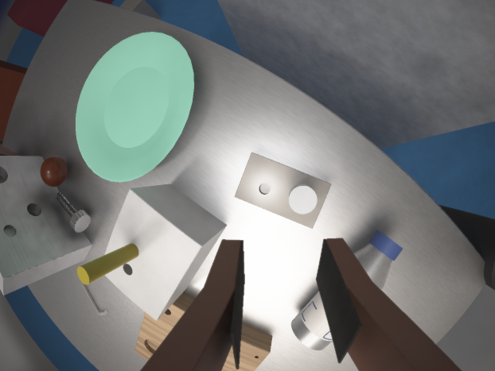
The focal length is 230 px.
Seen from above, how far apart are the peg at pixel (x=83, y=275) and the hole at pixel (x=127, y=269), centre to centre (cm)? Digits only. 2.1
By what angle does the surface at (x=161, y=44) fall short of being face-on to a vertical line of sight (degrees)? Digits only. 31
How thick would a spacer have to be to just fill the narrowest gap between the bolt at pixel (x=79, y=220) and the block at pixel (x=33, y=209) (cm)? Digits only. 0.6
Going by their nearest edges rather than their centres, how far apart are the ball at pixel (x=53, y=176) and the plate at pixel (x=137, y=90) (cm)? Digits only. 4.8
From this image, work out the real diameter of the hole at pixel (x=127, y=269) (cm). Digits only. 1.1
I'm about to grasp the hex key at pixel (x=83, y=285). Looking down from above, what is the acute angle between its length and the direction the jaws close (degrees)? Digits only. 63
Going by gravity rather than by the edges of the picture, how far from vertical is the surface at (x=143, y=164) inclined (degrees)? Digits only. 59
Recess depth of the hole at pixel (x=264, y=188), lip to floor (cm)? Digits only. 0.8
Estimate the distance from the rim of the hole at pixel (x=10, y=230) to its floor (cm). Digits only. 0.7
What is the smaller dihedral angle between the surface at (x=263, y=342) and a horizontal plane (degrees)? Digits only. 90
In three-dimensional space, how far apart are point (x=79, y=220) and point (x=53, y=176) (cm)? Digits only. 7.0
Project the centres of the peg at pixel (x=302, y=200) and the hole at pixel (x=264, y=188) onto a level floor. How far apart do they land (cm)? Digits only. 3.2
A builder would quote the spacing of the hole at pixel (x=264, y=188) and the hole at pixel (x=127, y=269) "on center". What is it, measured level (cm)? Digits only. 12.6
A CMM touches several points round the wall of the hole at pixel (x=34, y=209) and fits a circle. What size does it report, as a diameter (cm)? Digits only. 2.2
